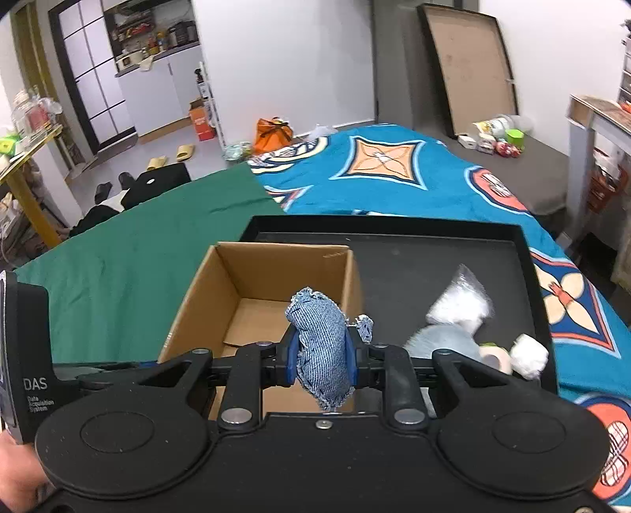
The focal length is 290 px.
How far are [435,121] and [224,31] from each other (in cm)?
106.3

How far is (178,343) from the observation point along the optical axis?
22.3 centimetres

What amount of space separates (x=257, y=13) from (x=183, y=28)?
137.3 centimetres

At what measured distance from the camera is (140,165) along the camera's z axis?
5.691ft

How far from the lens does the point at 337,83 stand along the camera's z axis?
4.385ft

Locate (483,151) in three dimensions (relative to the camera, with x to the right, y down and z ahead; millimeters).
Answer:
(384, -259, 597)

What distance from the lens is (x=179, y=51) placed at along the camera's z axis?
1651 mm

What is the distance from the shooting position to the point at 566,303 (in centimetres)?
27.5

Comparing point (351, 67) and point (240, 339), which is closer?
point (240, 339)

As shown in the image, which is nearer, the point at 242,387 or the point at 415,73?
the point at 242,387

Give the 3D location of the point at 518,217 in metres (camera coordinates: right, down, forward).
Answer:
(0.303, -0.066, 0.381)

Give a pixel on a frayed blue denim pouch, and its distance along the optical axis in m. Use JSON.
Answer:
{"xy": [322, 347], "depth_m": 0.112}

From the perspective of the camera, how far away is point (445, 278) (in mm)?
329

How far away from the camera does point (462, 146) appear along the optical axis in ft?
2.05

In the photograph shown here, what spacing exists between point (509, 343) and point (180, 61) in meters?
2.54

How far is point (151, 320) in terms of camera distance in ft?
1.13

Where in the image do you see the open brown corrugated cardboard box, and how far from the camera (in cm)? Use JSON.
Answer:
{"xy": [252, 311], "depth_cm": 31.9}

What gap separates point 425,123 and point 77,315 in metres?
0.87
